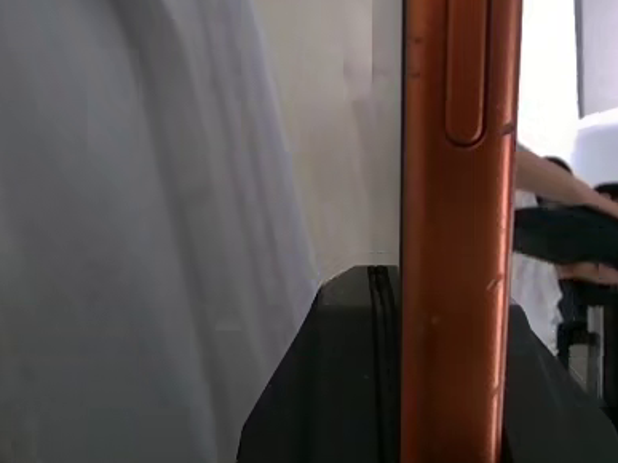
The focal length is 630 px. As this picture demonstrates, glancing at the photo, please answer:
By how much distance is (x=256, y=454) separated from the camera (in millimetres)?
60

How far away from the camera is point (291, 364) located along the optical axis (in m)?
0.07

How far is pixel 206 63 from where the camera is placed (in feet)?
0.53

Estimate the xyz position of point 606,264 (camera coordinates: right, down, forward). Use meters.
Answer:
(0.099, 0.011, 0.206)

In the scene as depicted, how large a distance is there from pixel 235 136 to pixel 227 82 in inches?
0.57

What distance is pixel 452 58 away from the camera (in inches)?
2.22

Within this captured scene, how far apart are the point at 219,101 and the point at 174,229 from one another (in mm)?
40

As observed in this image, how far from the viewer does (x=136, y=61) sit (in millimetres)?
139

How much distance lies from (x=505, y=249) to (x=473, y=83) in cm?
1.5

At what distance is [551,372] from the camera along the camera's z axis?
0.07 metres

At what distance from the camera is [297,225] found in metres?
0.19

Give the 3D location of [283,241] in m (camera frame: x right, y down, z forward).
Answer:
(-0.007, 0.003, 0.180)

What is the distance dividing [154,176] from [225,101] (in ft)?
0.12

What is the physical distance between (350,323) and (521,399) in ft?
0.07

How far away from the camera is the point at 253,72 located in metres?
0.18

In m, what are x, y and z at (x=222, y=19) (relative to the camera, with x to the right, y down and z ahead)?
(-0.023, -0.057, 0.172)

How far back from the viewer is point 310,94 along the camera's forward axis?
228 mm
